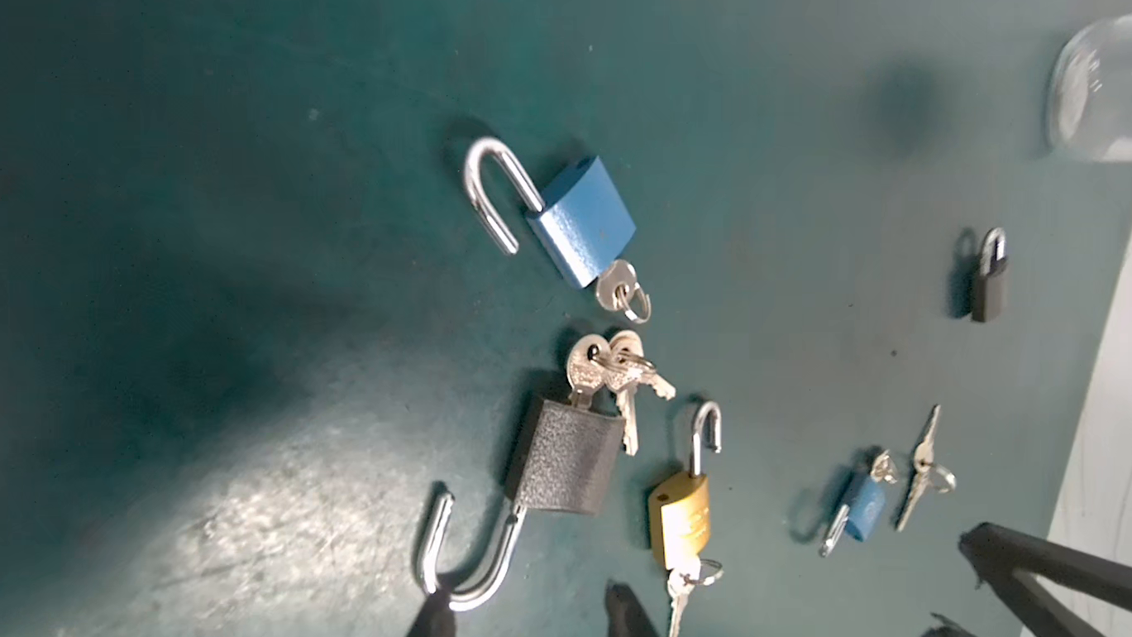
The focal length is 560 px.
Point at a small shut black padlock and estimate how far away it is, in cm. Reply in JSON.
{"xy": [989, 278], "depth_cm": 32.6}
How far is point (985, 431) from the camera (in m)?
0.399
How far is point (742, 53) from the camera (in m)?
0.189
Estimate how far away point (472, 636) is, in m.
0.161
